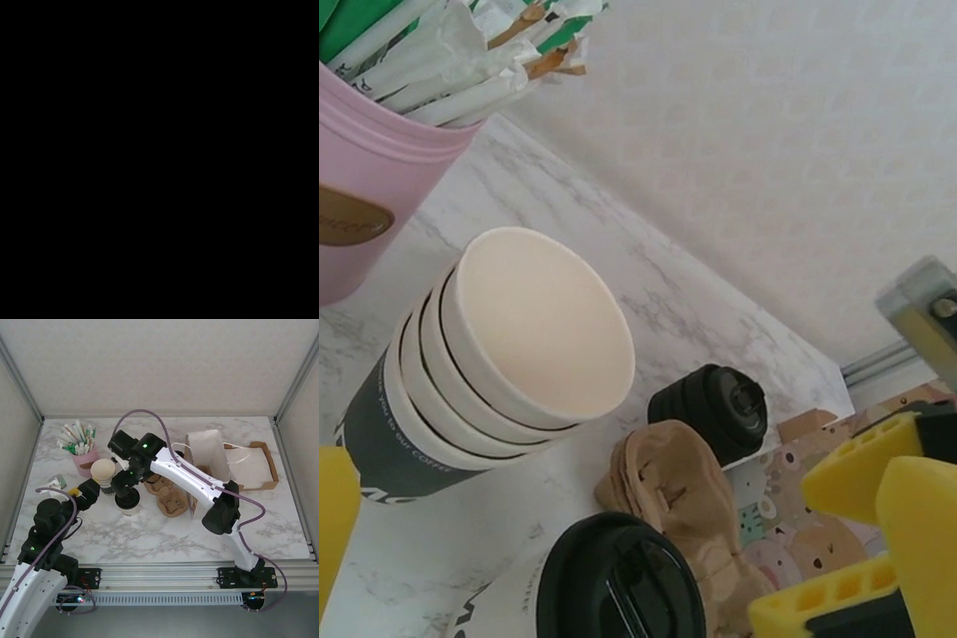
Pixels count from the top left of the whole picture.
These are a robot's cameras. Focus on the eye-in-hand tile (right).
- the cream cups @ x=530, y=326 left-right relation to gripper: Left
- the short black cylinder @ x=716, y=410 lateral offset from jaws: 80 millimeters to the right
- the coffee lid @ x=619, y=585 from gripper fingertips: 138 millimeters
